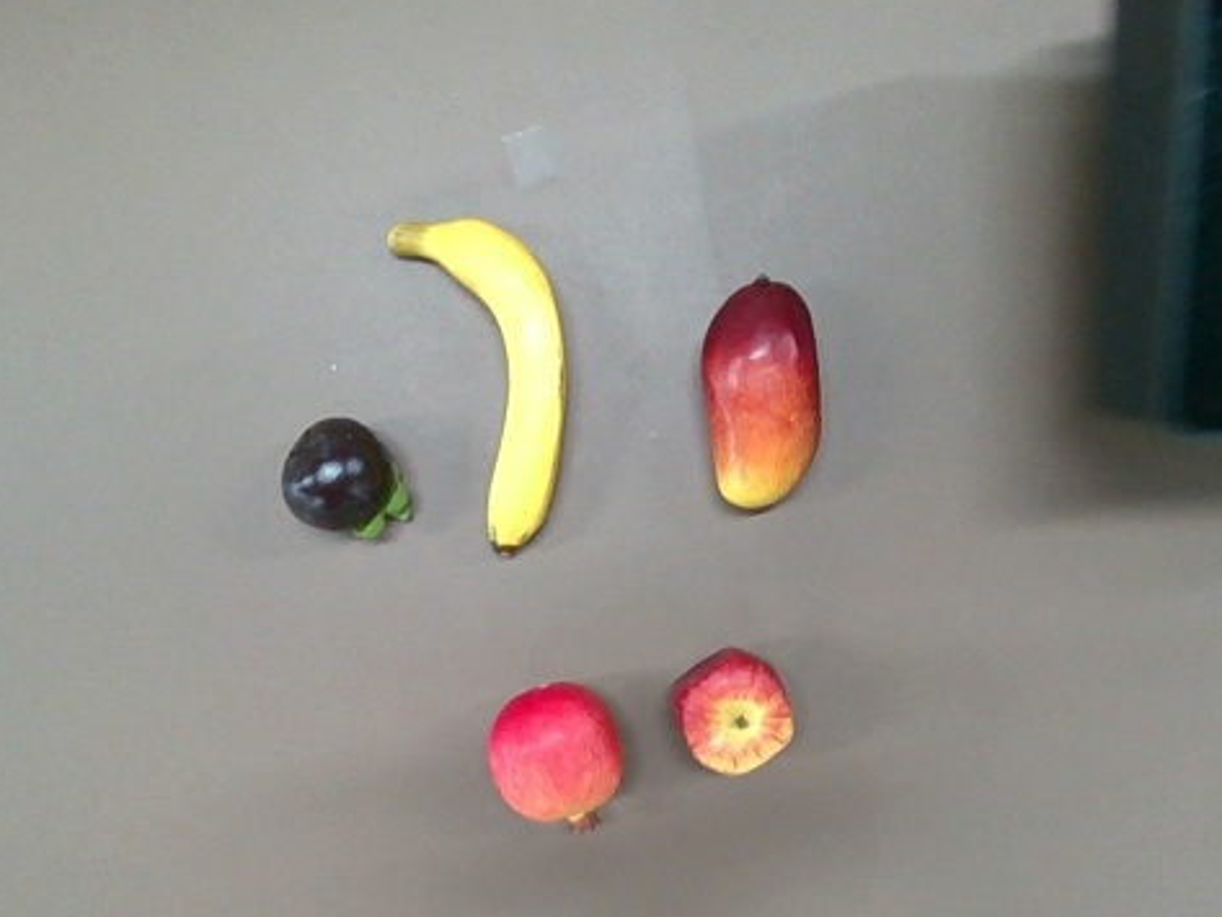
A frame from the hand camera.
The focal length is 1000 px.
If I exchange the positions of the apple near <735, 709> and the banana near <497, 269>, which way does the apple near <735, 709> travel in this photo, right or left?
Left
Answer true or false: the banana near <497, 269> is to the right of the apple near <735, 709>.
False
